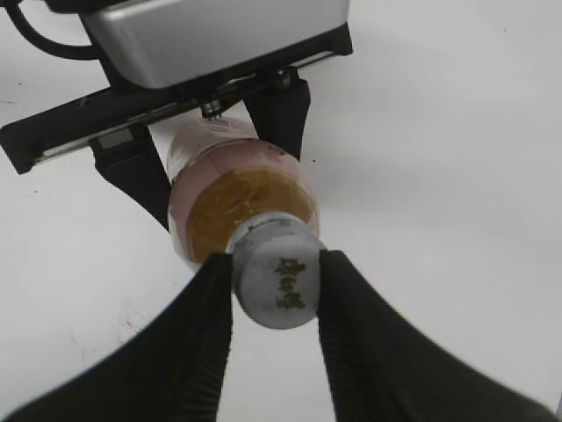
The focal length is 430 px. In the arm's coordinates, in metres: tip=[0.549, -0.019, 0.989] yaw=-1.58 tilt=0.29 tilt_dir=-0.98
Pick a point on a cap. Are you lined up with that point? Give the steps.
Cap: pixel (279, 281)
Where the gripper would land: (279, 285)
Offset right in the image ≈ -0.002 m
Offset up in the image ≈ 0.006 m
Image right, in the arm's axes = (cos(yaw), sin(yaw)) = (cos(-1.58), sin(-1.58)) = (-0.009, -1.000)
Image up, in the arm's axes = (-sin(yaw), cos(yaw)) = (1.000, -0.009)
Move = offset right * image right + offset up * image up = -0.002 * (-0.009, -1.000) + 0.006 * (1.000, -0.009) = (0.006, 0.002) m
New position = tip + move = (0.549, -0.019) + (0.006, 0.002) = (0.555, -0.017) m
Distance to move = sqrt(0.006^2 + 0.002^2) = 0.006 m
Lined up (within 0.02 m)? 0.006 < 0.02, so yes
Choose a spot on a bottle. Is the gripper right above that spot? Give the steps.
Bottle: pixel (247, 198)
Where the gripper would land: (279, 285)
Offset right in the image ≈ -0.003 m
Offset up in the image ≈ 0.019 m
Image right, in the arm's axes = (cos(yaw), sin(yaw)) = (cos(-1.58), sin(-1.58)) = (-0.009, -1.000)
Image up, in the arm's axes = (-sin(yaw), cos(yaw)) = (1.000, -0.009)
Move = offset right * image right + offset up * image up = -0.003 * (-0.009, -1.000) + 0.019 * (1.000, -0.009) = (0.019, 0.003) m
New position = tip + move = (0.549, -0.019) + (0.019, 0.003) = (0.568, -0.016) m
Distance to move = sqrt(0.019^2 + 0.003^2) = 0.019 m
Lined up (within 0.02 m)? 0.019 < 0.02, so yes
